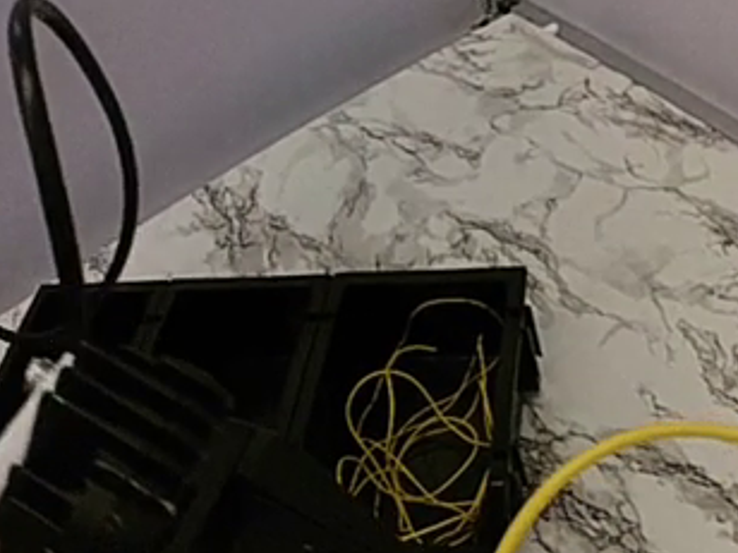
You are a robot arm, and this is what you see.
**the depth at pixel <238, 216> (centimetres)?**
Approx. 70.5 cm.

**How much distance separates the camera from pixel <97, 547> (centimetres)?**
Approx. 10.6 cm.

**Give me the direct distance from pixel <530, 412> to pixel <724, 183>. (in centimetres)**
Approx. 23.9 cm.

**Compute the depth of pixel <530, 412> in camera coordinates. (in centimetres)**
Approx. 49.7 cm.

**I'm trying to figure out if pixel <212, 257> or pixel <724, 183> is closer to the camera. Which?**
Pixel <724, 183>.

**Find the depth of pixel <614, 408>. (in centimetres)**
Approx. 48.2 cm.

